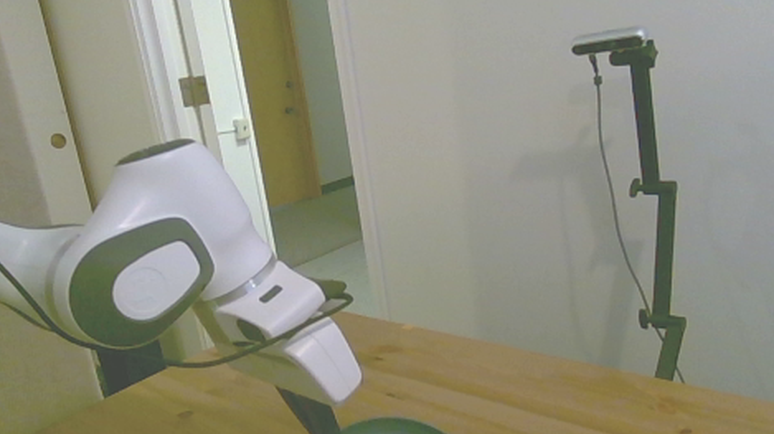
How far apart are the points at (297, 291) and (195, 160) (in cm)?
13.7
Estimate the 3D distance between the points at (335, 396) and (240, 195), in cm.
19.2
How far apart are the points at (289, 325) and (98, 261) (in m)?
0.15
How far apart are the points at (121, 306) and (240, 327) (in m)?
0.11
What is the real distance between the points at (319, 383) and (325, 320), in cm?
5.3
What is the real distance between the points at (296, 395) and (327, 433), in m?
0.06
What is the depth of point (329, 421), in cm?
65.1
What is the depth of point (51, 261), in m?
0.50
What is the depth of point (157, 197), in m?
0.50
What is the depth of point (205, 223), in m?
0.52
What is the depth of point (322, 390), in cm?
54.5
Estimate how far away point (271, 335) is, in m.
0.52
